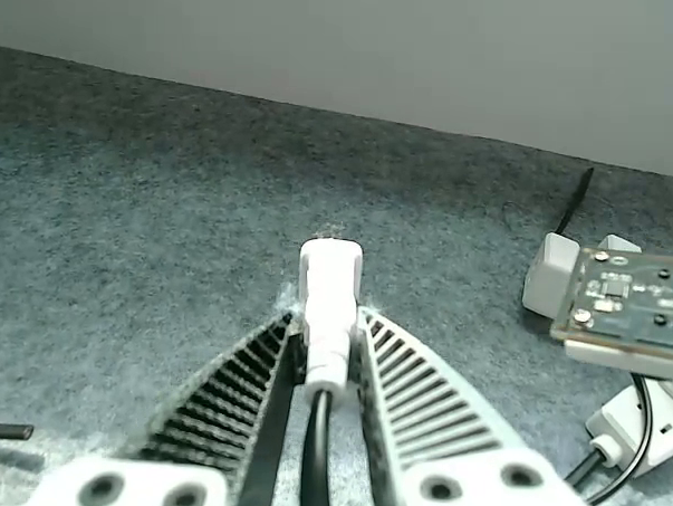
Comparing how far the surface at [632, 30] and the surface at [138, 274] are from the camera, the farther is the surface at [632, 30].
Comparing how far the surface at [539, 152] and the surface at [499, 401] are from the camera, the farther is the surface at [539, 152].
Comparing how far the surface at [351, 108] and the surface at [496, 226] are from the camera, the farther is the surface at [351, 108].
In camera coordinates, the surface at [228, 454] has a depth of 8.5cm.
